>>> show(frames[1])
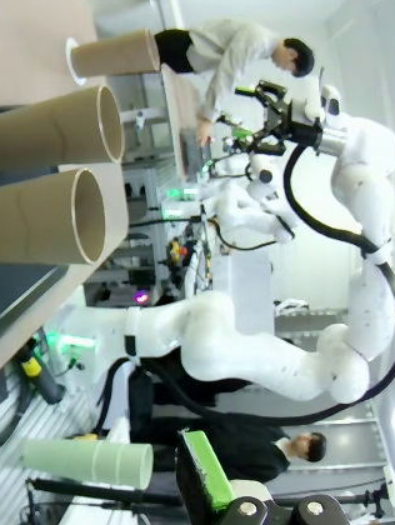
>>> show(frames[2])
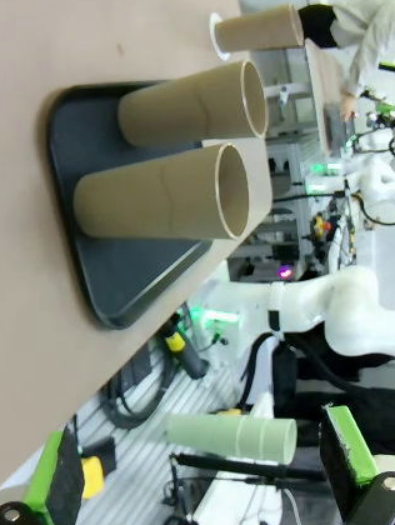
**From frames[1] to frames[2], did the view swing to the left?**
Yes.

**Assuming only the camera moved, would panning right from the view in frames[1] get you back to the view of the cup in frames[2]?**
No.

